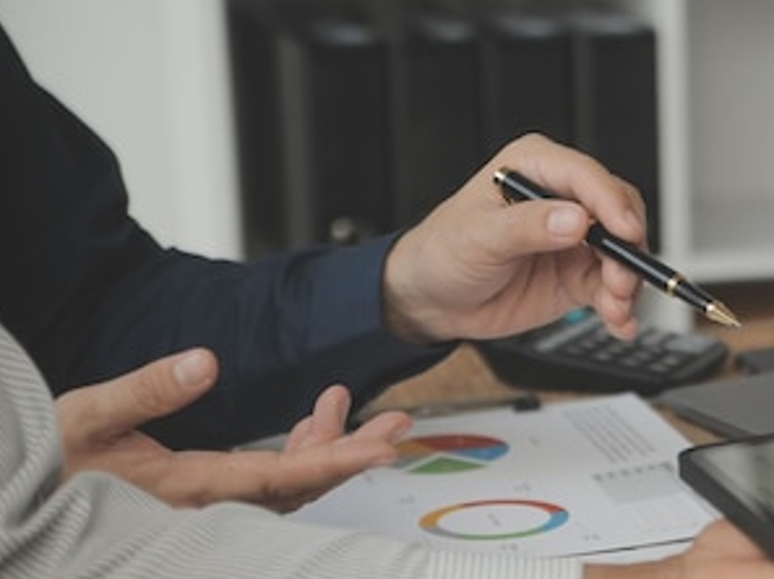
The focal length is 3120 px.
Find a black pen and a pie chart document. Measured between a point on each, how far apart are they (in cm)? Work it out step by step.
Black pen: pixel (624, 254), depth ≈ 146.3 cm
Pie chart document: pixel (530, 483), depth ≈ 146.2 cm
Offset in the image plane ≈ 11.6 cm
Depth offset = 146.3 - 146.2 = 0.1 cm
Straight-line distance = √(offset in the image plane² + depth offset²) = √(11.6² + 0.1²) = 11.6 cm
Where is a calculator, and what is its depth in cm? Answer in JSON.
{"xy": [600, 358], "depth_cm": 165.5}
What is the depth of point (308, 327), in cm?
155.3
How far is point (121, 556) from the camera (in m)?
1.224
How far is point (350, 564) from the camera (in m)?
1.242
